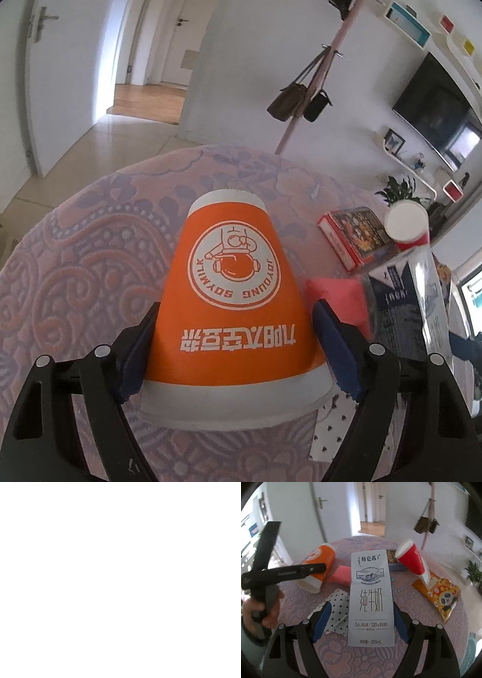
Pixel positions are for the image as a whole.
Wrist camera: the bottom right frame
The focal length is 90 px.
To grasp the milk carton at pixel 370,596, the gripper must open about 5.2 cm.
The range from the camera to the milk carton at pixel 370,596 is 10.9 cm.
